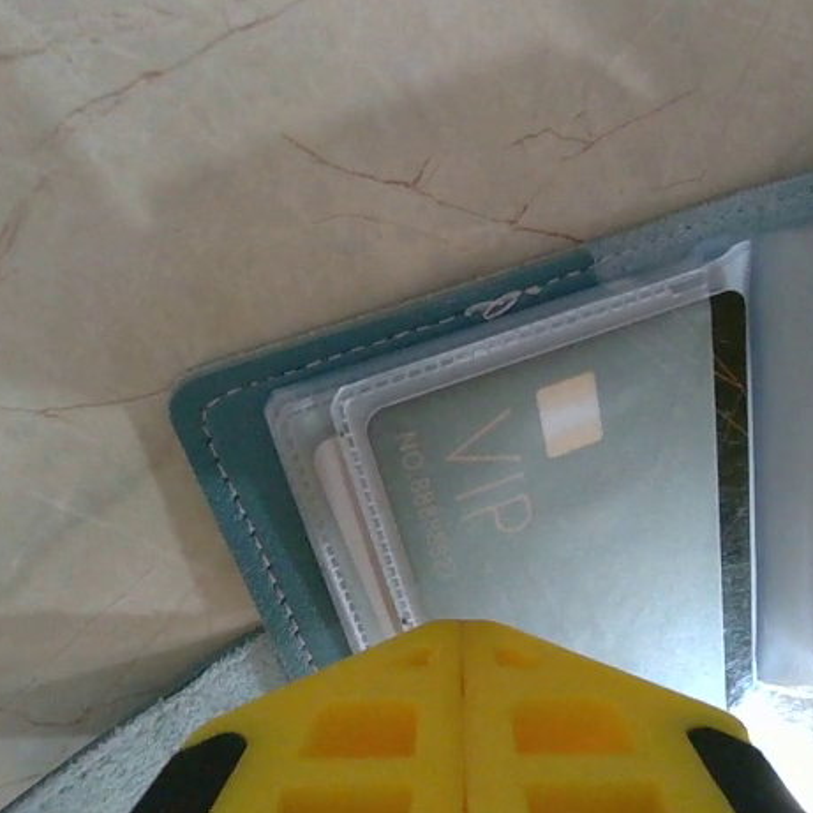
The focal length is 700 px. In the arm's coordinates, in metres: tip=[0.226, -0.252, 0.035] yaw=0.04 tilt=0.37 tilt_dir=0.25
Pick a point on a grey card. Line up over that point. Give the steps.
Grey card: at (574, 499)
Spot straight below the gripper: (443, 622)
Error right in the picture ≈ 0.020 m
Error up in the picture ≈ 0.017 m
Picture right, in the arm's axes = (cos(yaw), sin(yaw)) = (cos(0.04), sin(0.04)) = (0.999, 0.040)
Picture up, in the arm's axes = (-sin(yaw), cos(yaw)) = (-0.040, 0.999)
Move = error right * picture right + error up * picture up = 0.020 * (0.999, 0.040) + 0.017 * (-0.040, 0.999) = (0.019, 0.018) m
Target = tip + move = (0.226, -0.252) + (0.019, 0.018) = (0.245, -0.234) m
Distance to move = sqrt(0.019^2 + 0.018^2) = 0.026 m
Lined up to begin with (within 0.02 m)? 0.026 >= 0.02, so no
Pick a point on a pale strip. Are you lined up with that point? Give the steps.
Pale strip: at (348, 531)
Spot straight below the gripper: (443, 622)
Error right in the picture ≈ -0.012 m
Error up in the picture ≈ 0.018 m
Picture right, in the arm's axes = (cos(yaw), sin(yaw)) = (cos(0.04), sin(0.04)) = (0.999, 0.040)
Picture up, in the arm's axes = (-sin(yaw), cos(yaw)) = (-0.040, 0.999)
Move = error right * picture right + error up * picture up = -0.012 * (0.999, 0.040) + 0.018 * (-0.040, 0.999) = (-0.013, 0.018) m
Target = tip + move = (0.226, -0.252) + (-0.013, 0.018) = (0.213, -0.234) m
Distance to move = sqrt((-0.013)^2 + 0.018^2) = 0.022 m
Lined up (within 0.02 m)? 0.022 >= 0.02, so no
